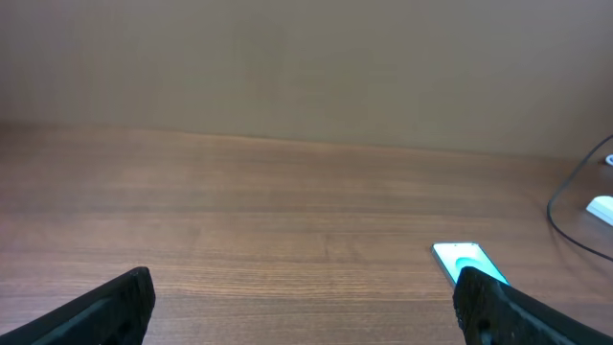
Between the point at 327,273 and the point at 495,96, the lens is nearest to the point at 327,273.
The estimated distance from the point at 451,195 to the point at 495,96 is 264 mm.
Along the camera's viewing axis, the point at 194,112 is 612 mm out.
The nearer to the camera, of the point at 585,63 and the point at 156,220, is the point at 156,220.
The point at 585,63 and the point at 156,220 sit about 841 mm from each other.
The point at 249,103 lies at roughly 610 mm from the camera.
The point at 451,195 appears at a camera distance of 543 mm.
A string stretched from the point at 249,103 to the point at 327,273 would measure 381 mm.
